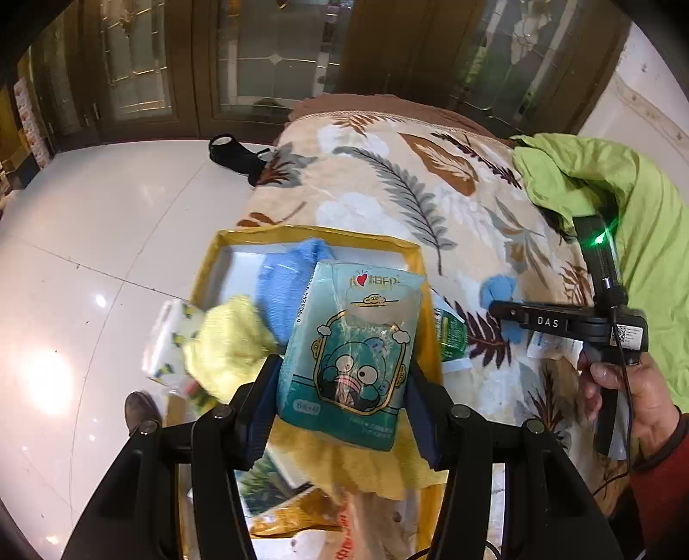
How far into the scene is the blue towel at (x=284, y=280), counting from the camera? 0.184 metres.
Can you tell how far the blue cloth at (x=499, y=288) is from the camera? 0.262 metres.
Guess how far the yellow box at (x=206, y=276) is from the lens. 0.204 metres.
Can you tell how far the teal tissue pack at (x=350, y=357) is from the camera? 0.104 metres.
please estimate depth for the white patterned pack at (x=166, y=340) 0.130 metres.
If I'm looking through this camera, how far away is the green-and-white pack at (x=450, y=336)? 0.229 metres.
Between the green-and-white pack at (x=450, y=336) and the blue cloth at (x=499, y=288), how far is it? 0.095 metres.
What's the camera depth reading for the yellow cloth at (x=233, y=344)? 0.138 metres.
